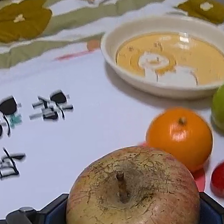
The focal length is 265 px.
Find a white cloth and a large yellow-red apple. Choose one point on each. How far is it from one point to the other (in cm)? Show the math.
White cloth: pixel (68, 65), depth ~ 36.1 cm
Large yellow-red apple: pixel (134, 211), depth ~ 10.9 cm
Gap across the image ~ 16.4 cm
Depth gap = 36.1 - 10.9 = 25.2 cm
Straight-line distance = sqrt(gap across the image**2 + depth gap**2) = sqrt(16.4**2 + 25.2**2) = 30.1 cm
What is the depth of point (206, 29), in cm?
38.7
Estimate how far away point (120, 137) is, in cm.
27.3
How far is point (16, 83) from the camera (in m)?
0.335
